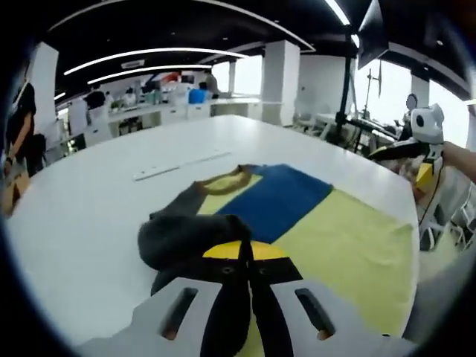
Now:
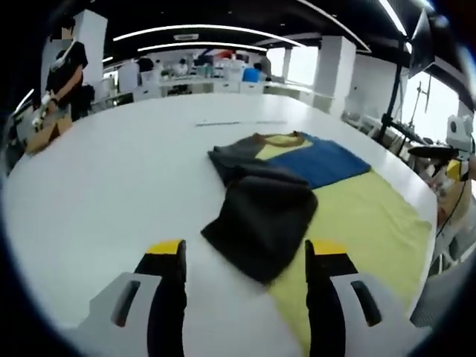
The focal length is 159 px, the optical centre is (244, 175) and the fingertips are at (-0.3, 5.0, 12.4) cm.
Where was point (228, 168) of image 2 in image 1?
[156, 250]
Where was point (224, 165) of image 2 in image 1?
[152, 245]
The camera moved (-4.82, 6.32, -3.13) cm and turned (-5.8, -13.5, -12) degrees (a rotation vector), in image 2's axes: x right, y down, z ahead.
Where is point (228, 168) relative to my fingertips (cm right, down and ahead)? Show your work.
Same point in image 1: (156, 250)
Lens distortion: too large to triangulate
Estimated depth: about 22.6 cm
Right of the camera = (x - centre x) * depth / focal length = (228 - 244) * 22.6 / 159 = -2.3 cm
Down from the camera = (y - centre y) * depth / focal length = (168 - 175) * 22.6 / 159 = -1.0 cm
From the fingertips = (right, down, depth) - fingertips = (-2.3, -1.0, 22.6) - (-0.3, 5.0, 12.4) = (-2.0, -6.0, 10.2) cm
Would the fingertips close on that exact spot? no
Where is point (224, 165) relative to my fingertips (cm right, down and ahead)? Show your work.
Same point in image 1: (152, 245)
Lens distortion: too large to triangulate
Estimated depth: about 23.5 cm
Right of the camera = (x - centre x) * depth / focal length = (224 - 244) * 23.5 / 159 = -3.0 cm
Down from the camera = (y - centre y) * depth / focal length = (165 - 175) * 23.5 / 159 = -1.5 cm
From the fingertips = (right, down, depth) - fingertips = (-3.0, -1.5, 23.5) - (-0.3, 5.0, 12.4) = (-2.7, -6.5, 11.1) cm
Would the fingertips close on that exact spot? no
